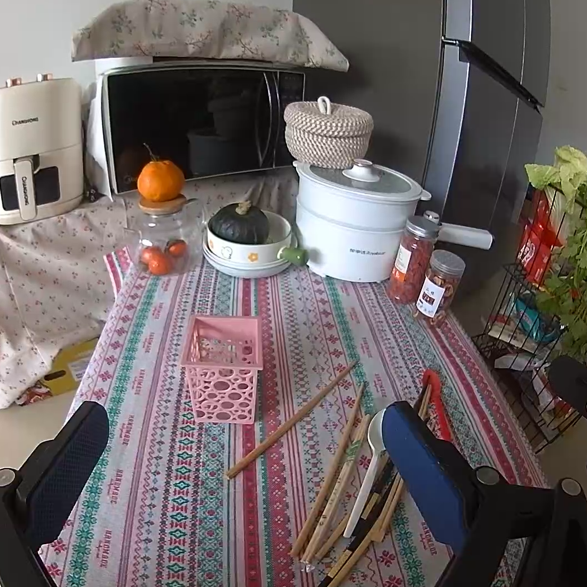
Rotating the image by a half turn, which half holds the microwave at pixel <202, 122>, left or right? Right.
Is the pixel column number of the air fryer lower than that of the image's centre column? Yes.
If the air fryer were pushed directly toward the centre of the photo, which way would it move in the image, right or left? Right.
